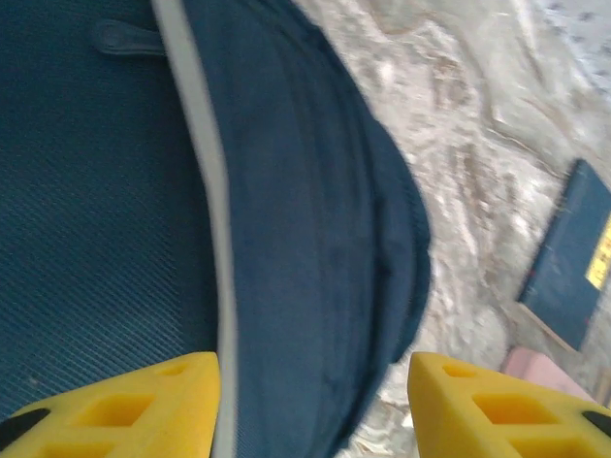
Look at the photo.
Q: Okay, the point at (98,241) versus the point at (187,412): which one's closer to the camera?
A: The nearer one is the point at (187,412).
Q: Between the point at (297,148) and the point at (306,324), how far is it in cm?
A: Looks like 7.9 cm.
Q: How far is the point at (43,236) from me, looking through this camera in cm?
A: The camera is 12.2 cm from the point at (43,236).
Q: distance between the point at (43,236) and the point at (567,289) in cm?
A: I'd say 48.4 cm.
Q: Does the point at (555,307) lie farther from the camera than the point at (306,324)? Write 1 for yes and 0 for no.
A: 1
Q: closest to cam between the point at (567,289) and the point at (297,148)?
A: Should be the point at (297,148).
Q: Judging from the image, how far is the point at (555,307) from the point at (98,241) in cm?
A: Estimated: 45.0 cm.
